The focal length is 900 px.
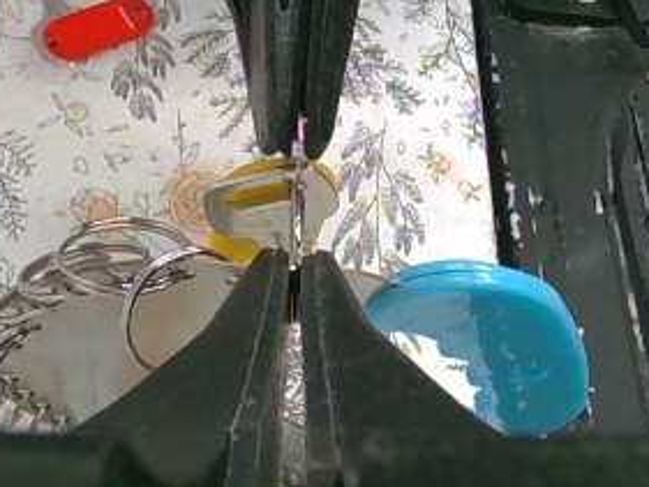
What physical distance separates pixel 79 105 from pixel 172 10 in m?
0.064

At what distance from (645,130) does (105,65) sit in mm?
229

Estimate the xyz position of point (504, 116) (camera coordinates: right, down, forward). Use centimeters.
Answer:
(7.6, -5.4, 37.7)

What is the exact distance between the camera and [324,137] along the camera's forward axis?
155mm

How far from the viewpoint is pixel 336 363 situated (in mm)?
98

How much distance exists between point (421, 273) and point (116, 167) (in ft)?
0.683

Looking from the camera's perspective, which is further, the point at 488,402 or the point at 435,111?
the point at 435,111

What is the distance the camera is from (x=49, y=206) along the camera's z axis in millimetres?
329

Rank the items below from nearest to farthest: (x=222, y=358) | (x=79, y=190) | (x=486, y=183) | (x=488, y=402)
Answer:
1. (x=222, y=358)
2. (x=488, y=402)
3. (x=79, y=190)
4. (x=486, y=183)

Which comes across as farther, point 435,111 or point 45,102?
point 435,111

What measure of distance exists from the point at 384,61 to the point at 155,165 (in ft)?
0.365

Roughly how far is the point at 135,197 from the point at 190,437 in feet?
0.875

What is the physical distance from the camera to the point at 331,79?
0.489 ft

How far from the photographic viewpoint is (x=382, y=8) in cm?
40.0

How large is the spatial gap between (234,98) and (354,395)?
288 mm

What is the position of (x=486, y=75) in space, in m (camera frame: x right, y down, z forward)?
(0.071, -0.074, 0.391)

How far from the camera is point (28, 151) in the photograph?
339 mm

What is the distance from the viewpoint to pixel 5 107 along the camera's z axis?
0.347m

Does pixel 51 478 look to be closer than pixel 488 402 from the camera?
Yes

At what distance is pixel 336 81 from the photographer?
15.0 cm

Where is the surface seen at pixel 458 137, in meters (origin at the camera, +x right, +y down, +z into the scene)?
(0.055, -0.044, 0.371)

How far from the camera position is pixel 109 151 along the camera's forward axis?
1.128ft

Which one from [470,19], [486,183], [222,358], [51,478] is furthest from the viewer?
[470,19]
